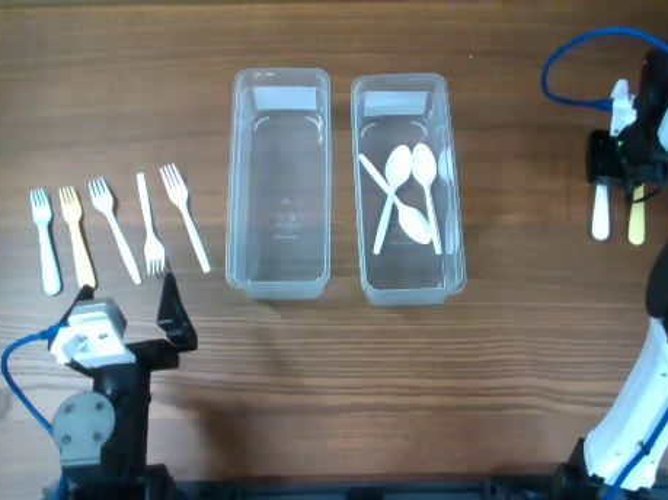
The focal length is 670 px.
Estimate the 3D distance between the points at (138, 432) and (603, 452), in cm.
46.5
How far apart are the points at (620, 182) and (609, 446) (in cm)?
37.2
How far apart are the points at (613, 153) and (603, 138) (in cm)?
3.2
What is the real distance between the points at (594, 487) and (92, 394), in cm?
50.0
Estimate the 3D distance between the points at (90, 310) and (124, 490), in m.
0.219
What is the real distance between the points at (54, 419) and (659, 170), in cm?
77.1
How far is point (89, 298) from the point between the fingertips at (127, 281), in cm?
4.9
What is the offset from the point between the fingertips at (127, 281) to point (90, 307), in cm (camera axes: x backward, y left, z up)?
-0.6, 4.3, -3.0
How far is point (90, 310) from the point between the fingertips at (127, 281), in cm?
5.5
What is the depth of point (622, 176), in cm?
86.6
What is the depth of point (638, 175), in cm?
85.5
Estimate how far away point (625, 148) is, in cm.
82.6
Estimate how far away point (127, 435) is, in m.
0.621
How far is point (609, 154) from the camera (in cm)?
86.8
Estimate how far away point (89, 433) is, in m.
0.582
